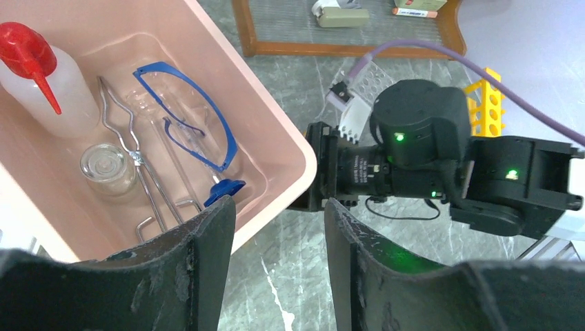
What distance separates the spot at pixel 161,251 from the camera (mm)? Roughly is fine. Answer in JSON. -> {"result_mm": 79}
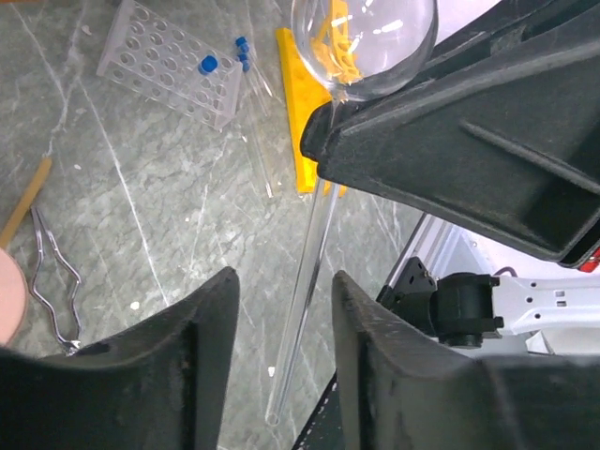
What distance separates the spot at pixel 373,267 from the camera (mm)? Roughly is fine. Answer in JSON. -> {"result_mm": 577}
